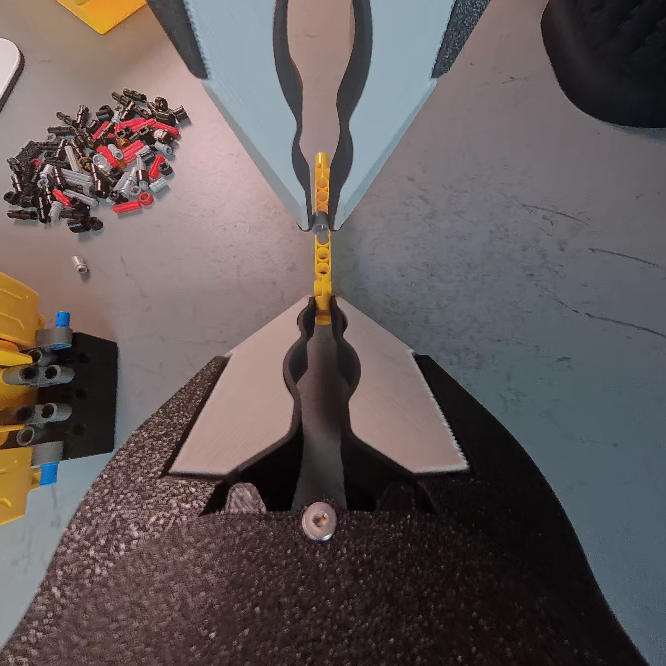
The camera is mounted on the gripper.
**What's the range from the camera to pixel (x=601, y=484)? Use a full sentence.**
From the look of it, pixel (x=601, y=484) is 13.2 centimetres from the camera.

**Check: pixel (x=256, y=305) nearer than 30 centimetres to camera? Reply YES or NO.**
YES

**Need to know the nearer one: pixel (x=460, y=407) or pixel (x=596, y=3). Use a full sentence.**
Comparing pixel (x=460, y=407) with pixel (x=596, y=3), the nearer to the camera is pixel (x=460, y=407).

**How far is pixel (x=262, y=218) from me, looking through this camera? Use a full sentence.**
From where the picture was taken, pixel (x=262, y=218) is about 17.8 centimetres away.

